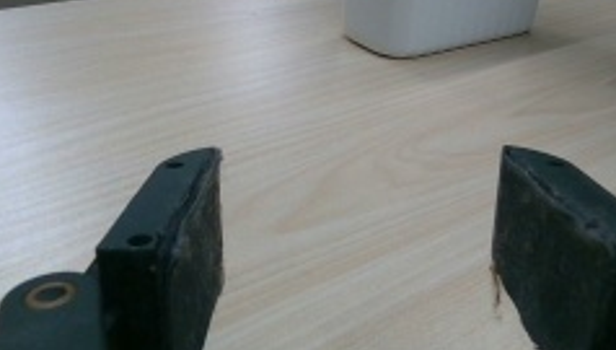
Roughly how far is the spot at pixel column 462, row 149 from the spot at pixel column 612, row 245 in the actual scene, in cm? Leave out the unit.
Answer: 20.1
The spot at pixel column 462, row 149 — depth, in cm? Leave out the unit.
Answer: 26.6
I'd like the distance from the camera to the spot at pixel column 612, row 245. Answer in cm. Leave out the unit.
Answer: 6.9
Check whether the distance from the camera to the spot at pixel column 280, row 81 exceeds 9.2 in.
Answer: yes
